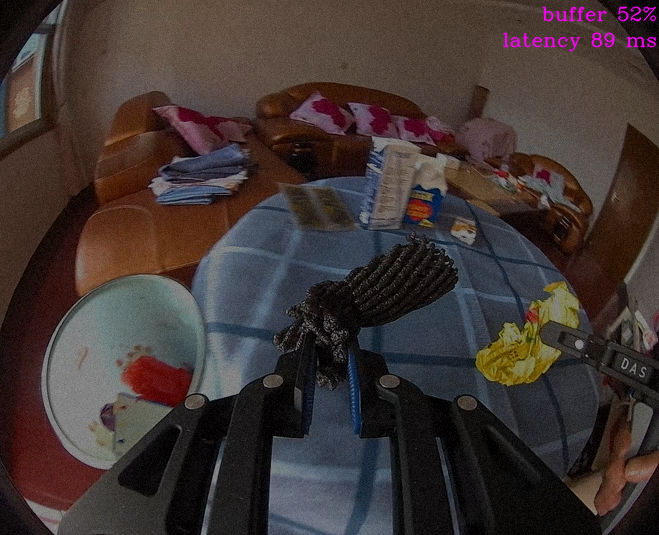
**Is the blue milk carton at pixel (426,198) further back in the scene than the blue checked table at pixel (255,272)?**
Yes

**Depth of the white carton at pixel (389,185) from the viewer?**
About 316 mm

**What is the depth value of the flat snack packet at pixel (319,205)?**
About 368 mm

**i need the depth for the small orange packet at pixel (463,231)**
About 361 mm

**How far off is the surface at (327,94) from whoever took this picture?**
About 2011 mm

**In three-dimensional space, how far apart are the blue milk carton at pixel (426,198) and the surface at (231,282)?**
About 298 mm

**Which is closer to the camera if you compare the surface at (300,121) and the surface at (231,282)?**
The surface at (231,282)

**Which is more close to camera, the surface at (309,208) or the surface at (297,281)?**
The surface at (297,281)

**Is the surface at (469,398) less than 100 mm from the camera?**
Yes

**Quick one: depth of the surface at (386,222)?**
About 354 mm

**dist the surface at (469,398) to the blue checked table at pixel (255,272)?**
About 223 mm

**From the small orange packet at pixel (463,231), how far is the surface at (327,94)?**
About 2327 mm

